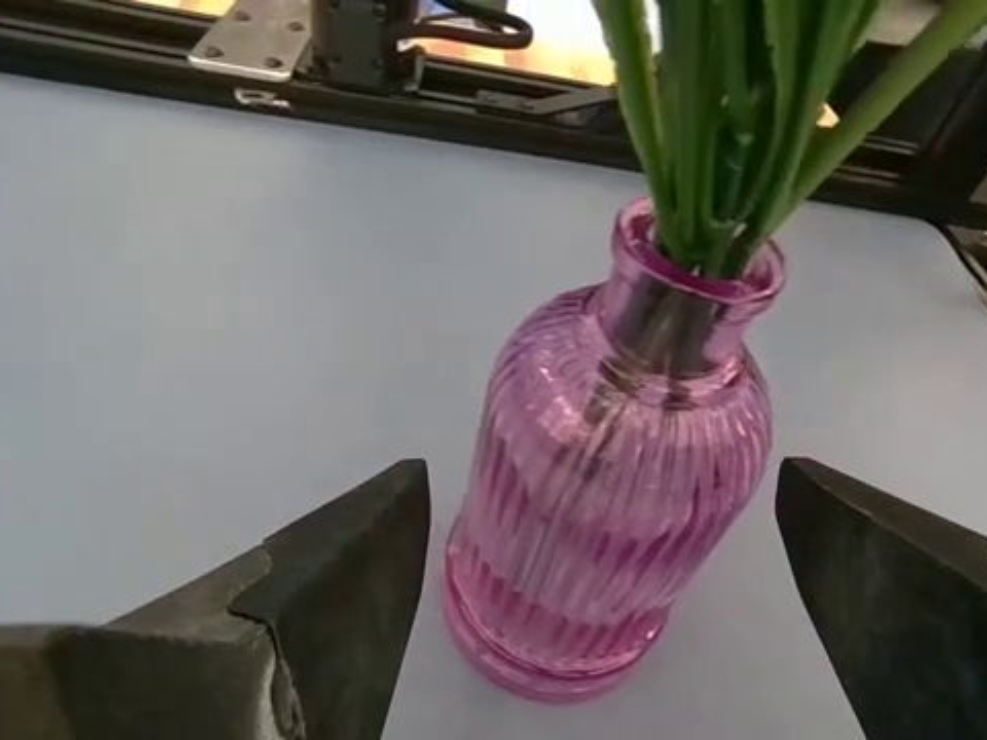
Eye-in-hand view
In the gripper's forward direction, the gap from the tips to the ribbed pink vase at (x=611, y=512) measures 0.9 cm.
